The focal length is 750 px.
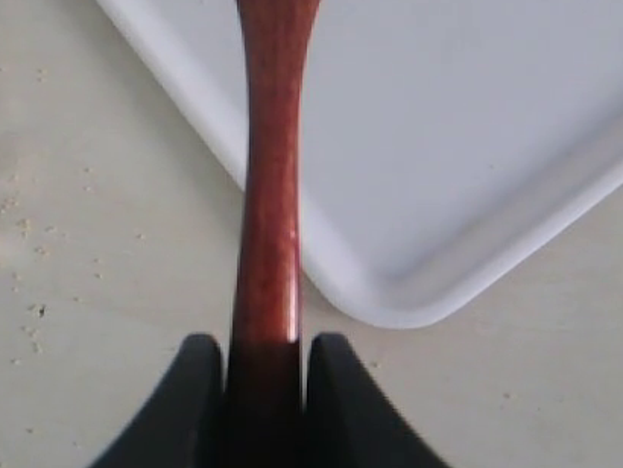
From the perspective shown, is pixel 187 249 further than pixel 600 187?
Yes

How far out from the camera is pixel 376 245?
279 mm

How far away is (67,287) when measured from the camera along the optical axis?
297 mm

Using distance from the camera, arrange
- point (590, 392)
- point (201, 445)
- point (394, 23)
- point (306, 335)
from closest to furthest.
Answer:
point (201, 445)
point (590, 392)
point (306, 335)
point (394, 23)

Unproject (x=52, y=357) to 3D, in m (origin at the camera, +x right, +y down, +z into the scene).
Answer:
(-0.100, 0.048, 0.289)

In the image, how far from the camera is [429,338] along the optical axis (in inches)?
10.49

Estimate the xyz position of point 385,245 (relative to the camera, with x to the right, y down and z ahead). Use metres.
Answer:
(0.027, 0.004, 0.278)

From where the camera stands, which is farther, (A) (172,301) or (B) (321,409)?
(A) (172,301)

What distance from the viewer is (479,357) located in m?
0.26

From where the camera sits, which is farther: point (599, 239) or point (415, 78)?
point (415, 78)

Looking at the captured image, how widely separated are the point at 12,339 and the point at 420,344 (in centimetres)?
15.8

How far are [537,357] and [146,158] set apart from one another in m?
0.17

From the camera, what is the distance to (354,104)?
0.974ft

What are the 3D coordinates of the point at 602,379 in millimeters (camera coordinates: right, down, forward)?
(94, 46, 253)

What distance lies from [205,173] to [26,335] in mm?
95

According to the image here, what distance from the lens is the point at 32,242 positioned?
306 mm

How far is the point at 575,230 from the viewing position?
0.27 meters

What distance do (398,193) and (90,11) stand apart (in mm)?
169

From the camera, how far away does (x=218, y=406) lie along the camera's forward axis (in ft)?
0.32

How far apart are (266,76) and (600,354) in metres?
0.18

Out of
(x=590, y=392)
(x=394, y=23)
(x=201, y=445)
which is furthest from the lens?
(x=394, y=23)

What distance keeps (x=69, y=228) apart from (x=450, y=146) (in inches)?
6.17

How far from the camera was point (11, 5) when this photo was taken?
34.5cm
